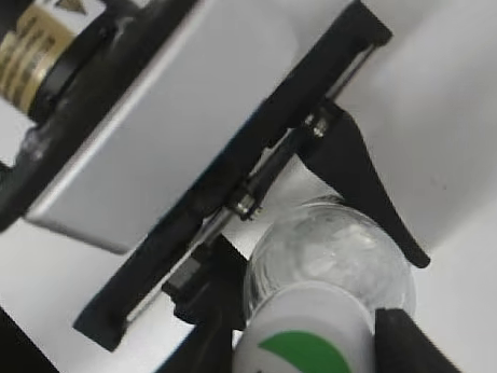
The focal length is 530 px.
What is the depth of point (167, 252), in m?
0.19
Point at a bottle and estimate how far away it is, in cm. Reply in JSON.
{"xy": [326, 266], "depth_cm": 17.3}
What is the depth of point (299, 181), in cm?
28.1
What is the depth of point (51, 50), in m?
0.14
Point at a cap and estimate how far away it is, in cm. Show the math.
Location: (304, 356)
Edge pixels: (233, 364), (374, 364)
Apparent size = 374 - 233 = 141 px
Actual size: about 3.0 cm
Depth = focal length * actual size / apparent size = 530 * 3.0 / 141 = 11.3 cm
